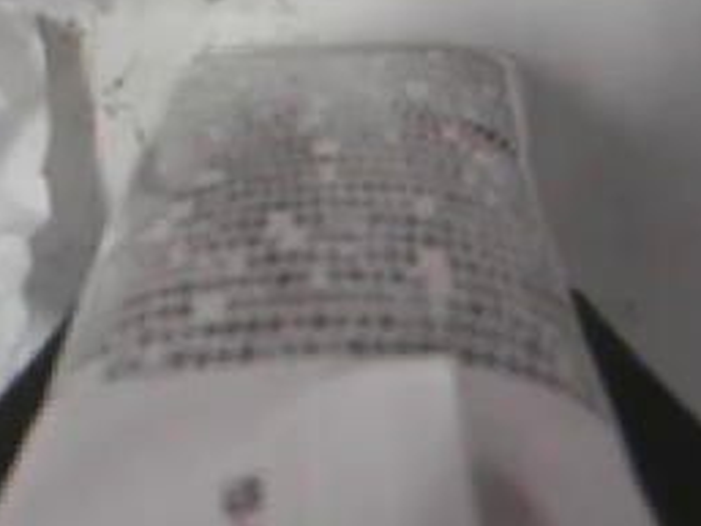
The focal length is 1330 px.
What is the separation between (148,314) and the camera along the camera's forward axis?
8.5cm

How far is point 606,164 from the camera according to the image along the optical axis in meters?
0.136

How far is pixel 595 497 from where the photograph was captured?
75mm

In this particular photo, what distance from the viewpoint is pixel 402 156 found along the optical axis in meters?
0.101

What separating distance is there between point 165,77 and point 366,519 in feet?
0.275

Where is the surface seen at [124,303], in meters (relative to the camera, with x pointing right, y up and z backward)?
(-0.015, -0.003, -0.089)

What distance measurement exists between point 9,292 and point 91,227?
0.43 inches

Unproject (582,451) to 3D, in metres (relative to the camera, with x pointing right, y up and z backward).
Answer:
(0.013, -0.011, -0.078)

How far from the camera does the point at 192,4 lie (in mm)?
137

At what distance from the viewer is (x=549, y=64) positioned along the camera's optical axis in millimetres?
132

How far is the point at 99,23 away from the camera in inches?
5.48

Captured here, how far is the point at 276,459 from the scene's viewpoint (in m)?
0.070

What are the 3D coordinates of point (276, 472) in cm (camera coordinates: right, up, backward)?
(-0.4, -1.0, -6.9)

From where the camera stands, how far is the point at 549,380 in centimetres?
8.2
